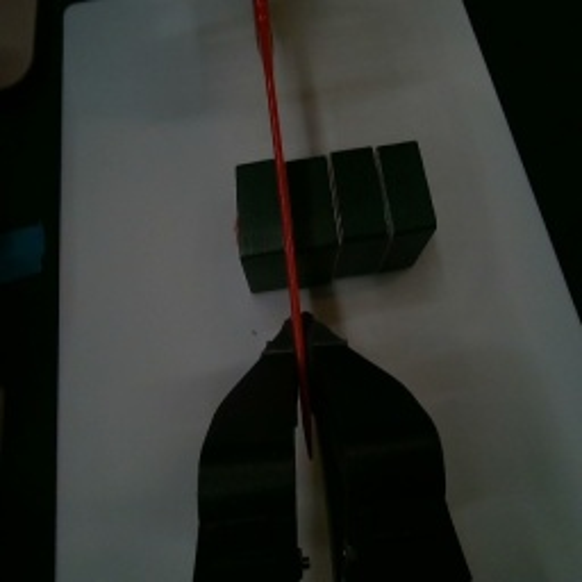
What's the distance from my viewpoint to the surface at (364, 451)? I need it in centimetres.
7.3

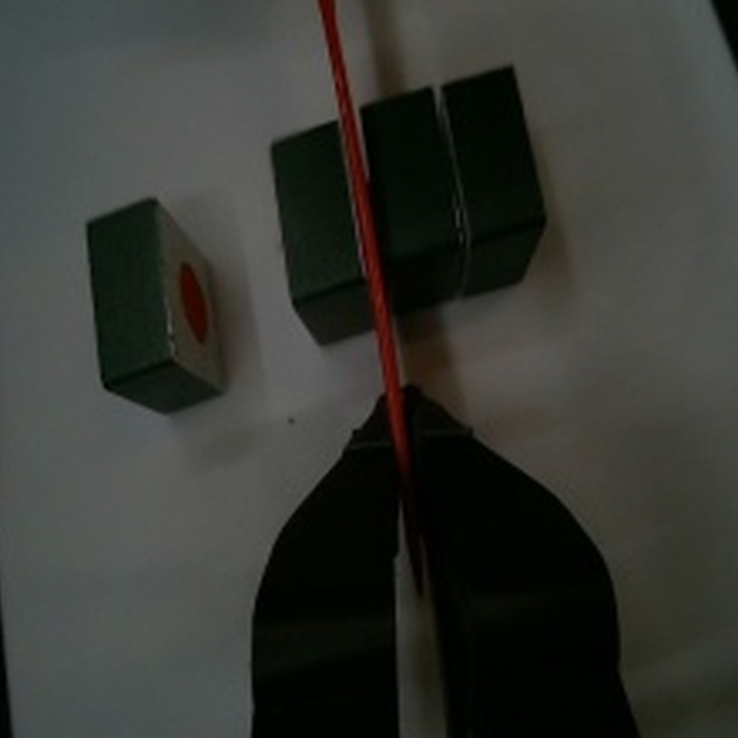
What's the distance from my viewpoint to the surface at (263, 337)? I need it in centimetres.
16.0

